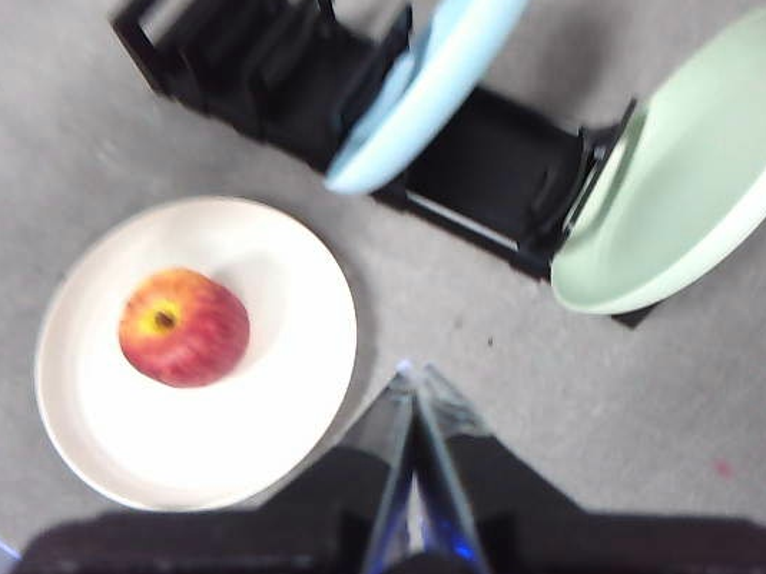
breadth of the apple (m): 0.072
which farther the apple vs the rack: rack
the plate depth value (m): 0.422
